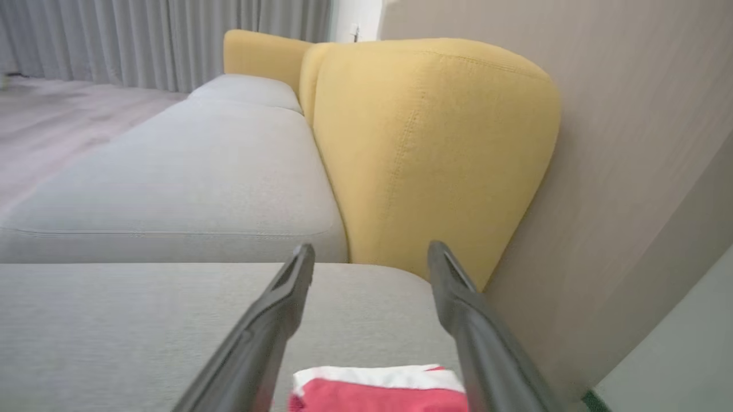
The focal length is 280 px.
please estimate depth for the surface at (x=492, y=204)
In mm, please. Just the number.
492
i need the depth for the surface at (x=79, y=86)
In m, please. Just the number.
2.464
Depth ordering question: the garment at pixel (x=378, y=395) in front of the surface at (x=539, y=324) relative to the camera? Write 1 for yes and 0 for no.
1
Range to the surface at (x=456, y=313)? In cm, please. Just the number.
7.9
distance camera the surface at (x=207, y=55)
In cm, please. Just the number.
289.0
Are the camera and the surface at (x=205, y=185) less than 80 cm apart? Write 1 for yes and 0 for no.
1
